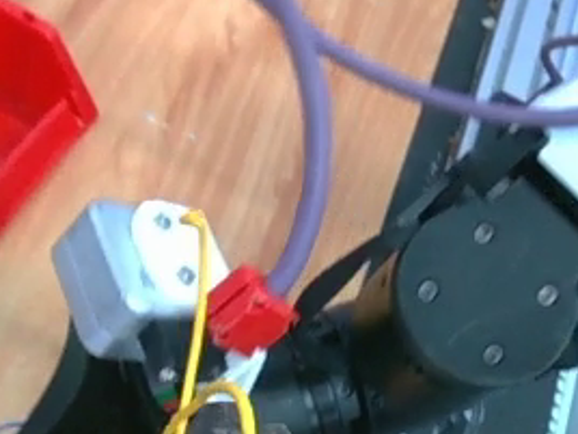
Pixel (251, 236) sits 0.625 m from the camera.
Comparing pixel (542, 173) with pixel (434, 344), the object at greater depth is pixel (542, 173).
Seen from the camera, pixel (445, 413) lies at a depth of 0.311 m.
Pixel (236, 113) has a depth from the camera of 0.668 m.
